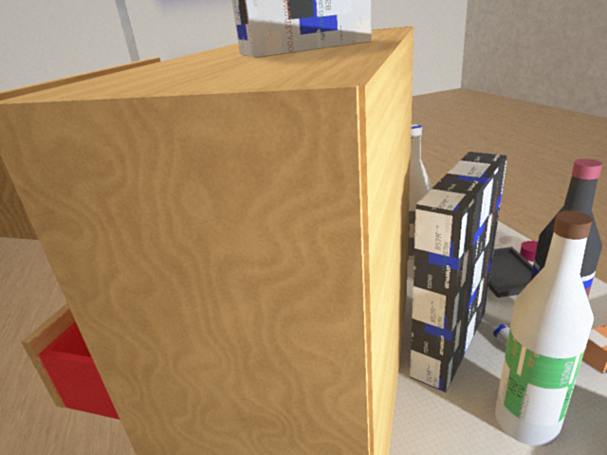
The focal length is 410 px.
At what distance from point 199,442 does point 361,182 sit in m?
0.318

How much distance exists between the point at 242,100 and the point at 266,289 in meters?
0.127

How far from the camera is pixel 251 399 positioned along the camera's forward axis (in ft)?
1.137

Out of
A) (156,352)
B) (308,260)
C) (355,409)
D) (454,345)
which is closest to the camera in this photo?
(308,260)

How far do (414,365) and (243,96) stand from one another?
513 millimetres

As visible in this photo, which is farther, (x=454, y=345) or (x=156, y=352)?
(x=454, y=345)

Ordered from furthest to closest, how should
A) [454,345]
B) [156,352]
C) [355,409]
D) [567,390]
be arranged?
[454,345] → [567,390] → [156,352] → [355,409]

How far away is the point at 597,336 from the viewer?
2.004 ft

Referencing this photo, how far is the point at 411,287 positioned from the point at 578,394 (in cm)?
31.9

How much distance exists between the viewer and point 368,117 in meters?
0.223

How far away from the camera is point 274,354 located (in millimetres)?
312

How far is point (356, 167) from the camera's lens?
223 mm

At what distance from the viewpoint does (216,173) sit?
0.250 metres

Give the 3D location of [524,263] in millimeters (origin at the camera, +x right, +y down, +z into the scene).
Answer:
(451, 72, 843)

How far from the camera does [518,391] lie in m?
0.494

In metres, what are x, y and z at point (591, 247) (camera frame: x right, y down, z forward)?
(0.380, 0.027, 0.547)

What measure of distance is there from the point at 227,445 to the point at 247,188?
0.274 meters

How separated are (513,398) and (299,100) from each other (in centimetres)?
47.5

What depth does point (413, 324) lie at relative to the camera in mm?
576

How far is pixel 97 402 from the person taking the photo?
0.455 meters

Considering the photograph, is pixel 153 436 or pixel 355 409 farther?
pixel 153 436

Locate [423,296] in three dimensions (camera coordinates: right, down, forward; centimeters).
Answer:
(15.8, 9.0, 54.5)
